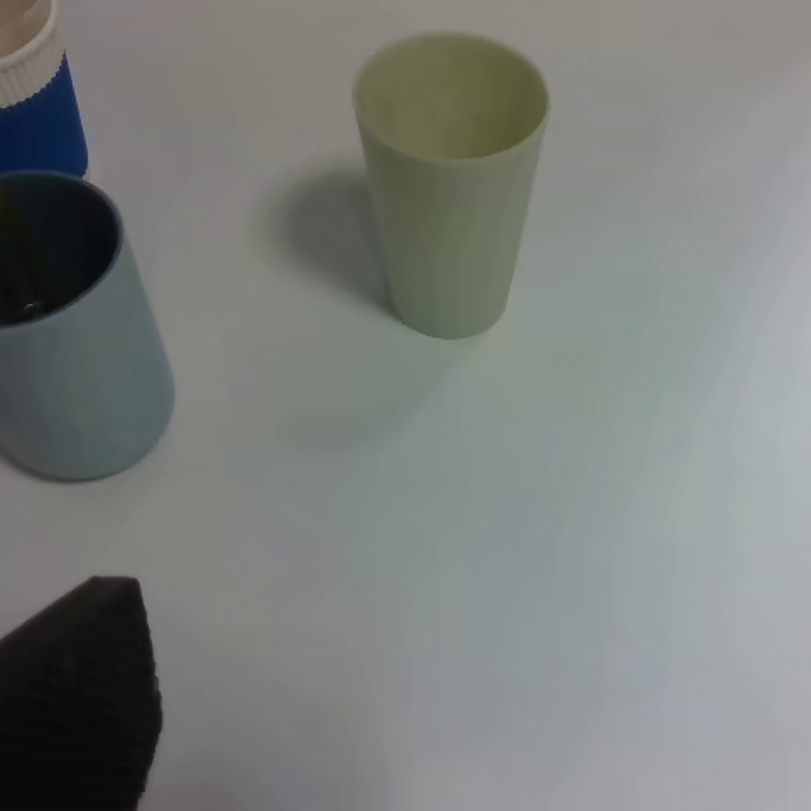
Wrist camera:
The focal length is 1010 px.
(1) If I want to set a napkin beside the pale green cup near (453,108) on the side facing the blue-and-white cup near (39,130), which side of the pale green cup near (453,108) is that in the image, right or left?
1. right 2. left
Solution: 2
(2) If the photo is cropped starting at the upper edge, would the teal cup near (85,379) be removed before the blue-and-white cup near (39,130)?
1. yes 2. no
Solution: 2
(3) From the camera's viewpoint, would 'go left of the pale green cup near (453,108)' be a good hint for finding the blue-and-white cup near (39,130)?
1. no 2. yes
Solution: 2
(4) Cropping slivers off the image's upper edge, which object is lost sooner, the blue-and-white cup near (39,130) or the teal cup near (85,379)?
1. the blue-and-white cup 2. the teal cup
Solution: 1
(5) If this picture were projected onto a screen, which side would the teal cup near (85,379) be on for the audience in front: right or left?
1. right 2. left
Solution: 2
